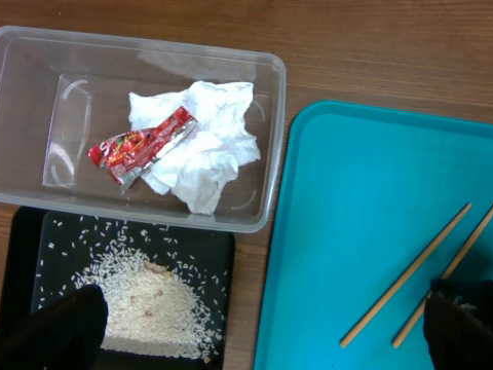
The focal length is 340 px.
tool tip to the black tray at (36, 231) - 445 mm
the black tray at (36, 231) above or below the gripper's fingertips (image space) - above
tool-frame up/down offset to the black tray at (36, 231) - down by 168 mm
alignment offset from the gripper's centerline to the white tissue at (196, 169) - left by 87 mm, then down by 90 mm
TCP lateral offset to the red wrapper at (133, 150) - left by 163 mm
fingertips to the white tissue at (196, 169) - 334 mm
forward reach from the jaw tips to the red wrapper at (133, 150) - 311 mm
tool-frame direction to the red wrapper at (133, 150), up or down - down
